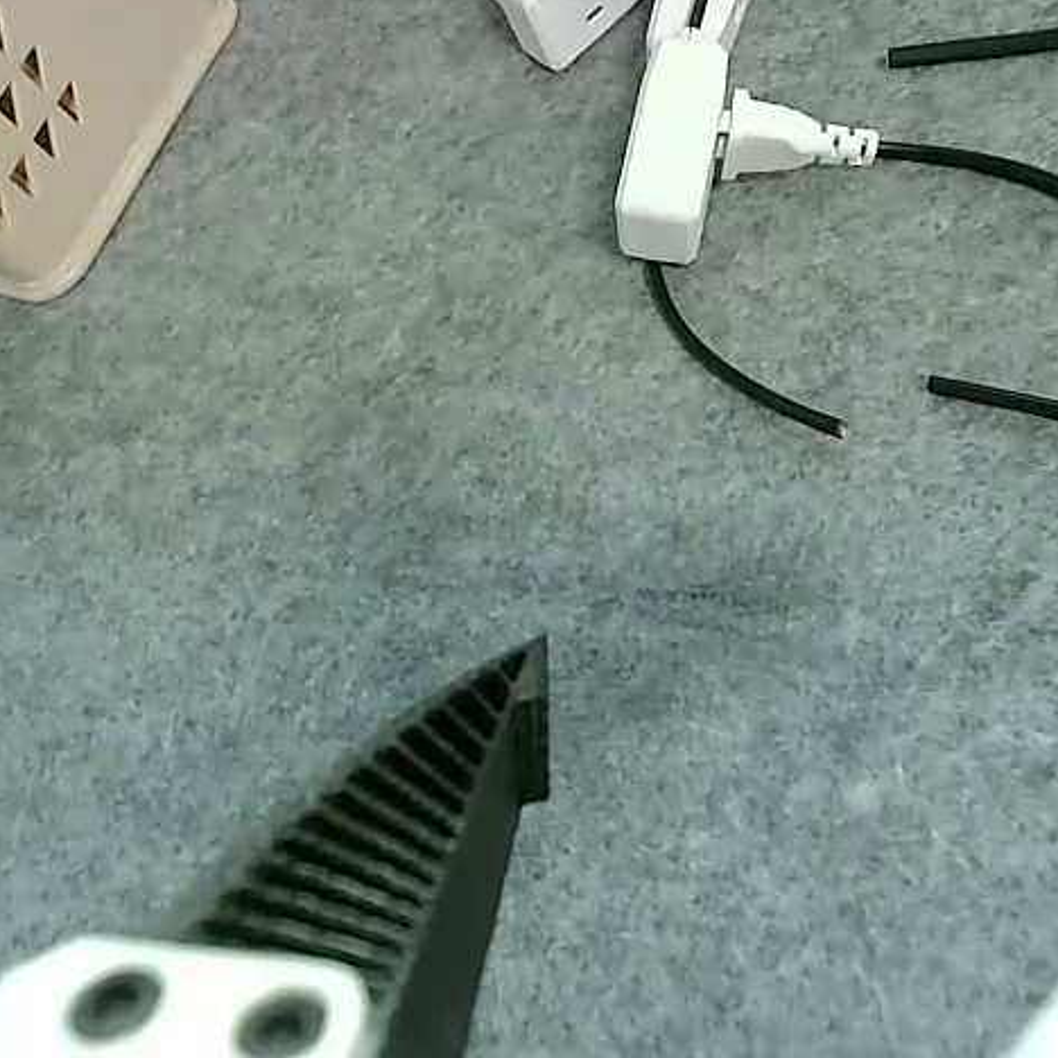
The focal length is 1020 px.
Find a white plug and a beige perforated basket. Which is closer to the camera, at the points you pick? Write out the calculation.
White plug: at (776, 139), depth ≈ 25.1 cm
Beige perforated basket: at (7, 109), depth ≈ 32.5 cm
Depths: 25.1 < 32.5
Answer: white plug
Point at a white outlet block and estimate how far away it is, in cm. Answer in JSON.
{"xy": [668, 143], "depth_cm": 24.4}
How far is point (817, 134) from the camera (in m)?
0.252
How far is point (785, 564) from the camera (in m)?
0.226
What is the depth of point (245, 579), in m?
0.276
